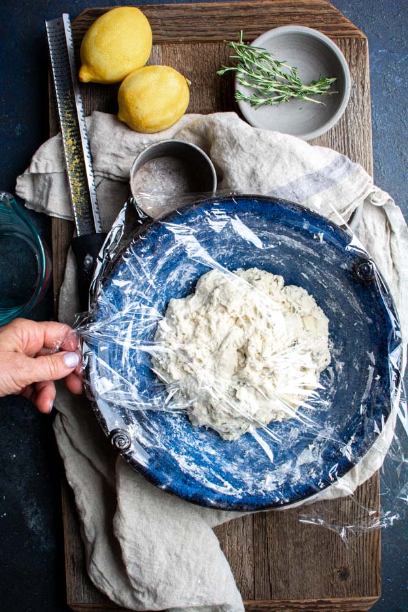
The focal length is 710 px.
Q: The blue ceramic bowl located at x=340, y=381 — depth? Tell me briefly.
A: Approximately 67.7 centimetres.
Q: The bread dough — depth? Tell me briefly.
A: Approximately 64.9 centimetres.
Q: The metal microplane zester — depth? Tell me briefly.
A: Approximately 72.1 centimetres.
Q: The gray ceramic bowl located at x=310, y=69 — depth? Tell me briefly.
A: Approximately 74.1 centimetres.
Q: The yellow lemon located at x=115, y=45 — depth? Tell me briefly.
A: Approximately 69.0 centimetres.
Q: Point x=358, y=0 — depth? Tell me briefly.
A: Approximately 79.8 centimetres.
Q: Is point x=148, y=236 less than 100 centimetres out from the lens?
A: yes
